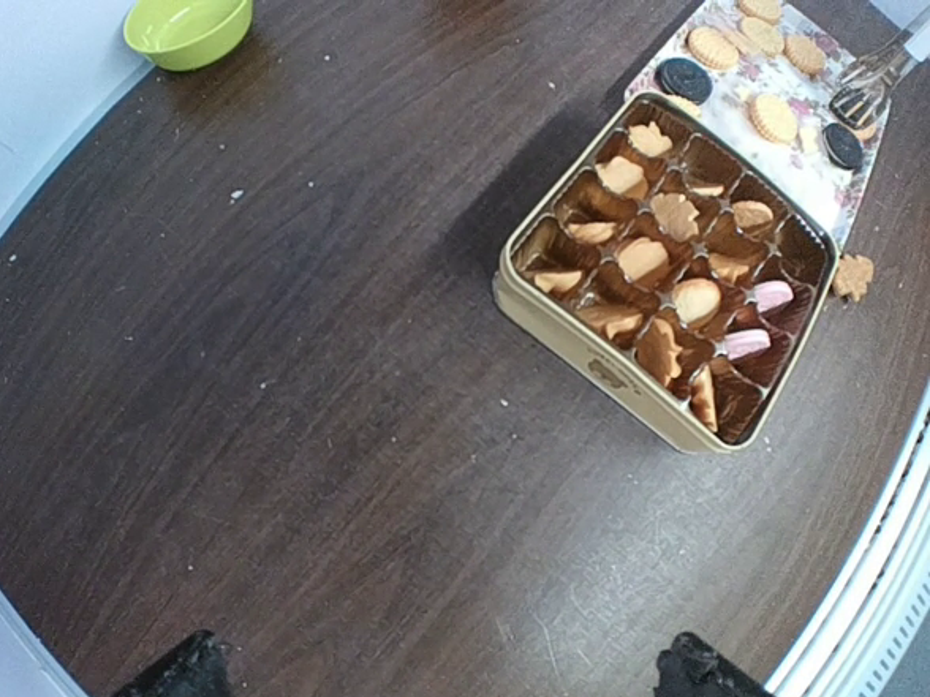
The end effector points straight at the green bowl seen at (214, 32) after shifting 0.17 metres to the left and 0.21 metres up.
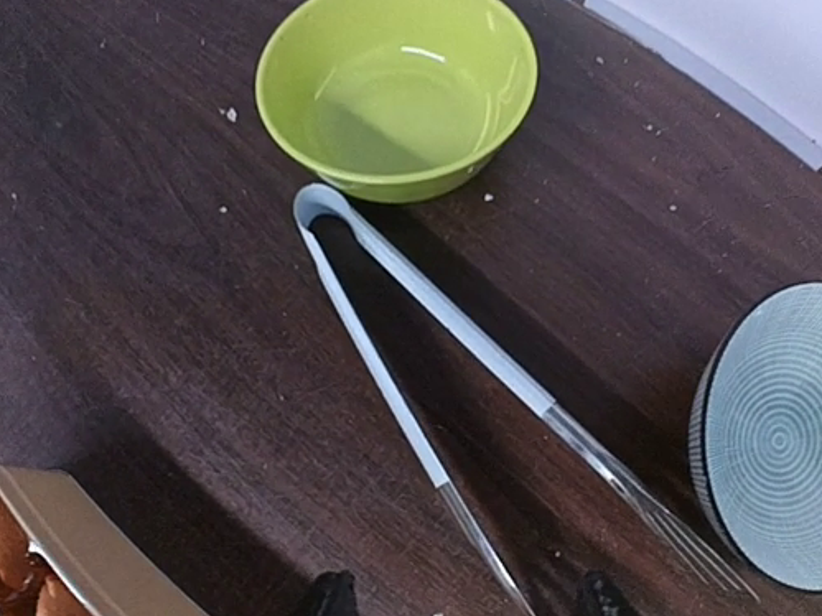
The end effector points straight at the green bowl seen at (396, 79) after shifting 0.03 metres to the left and 0.08 metres up.
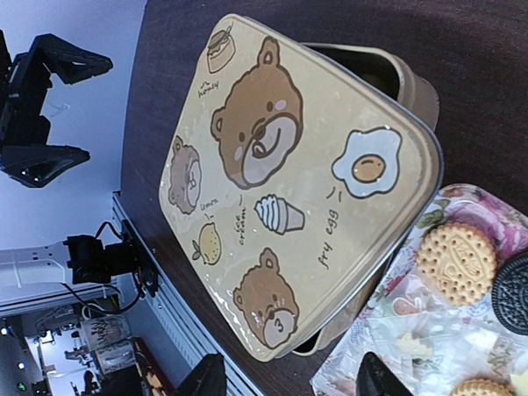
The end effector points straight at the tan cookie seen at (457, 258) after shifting 0.09 metres to the right and 0.01 metres up.
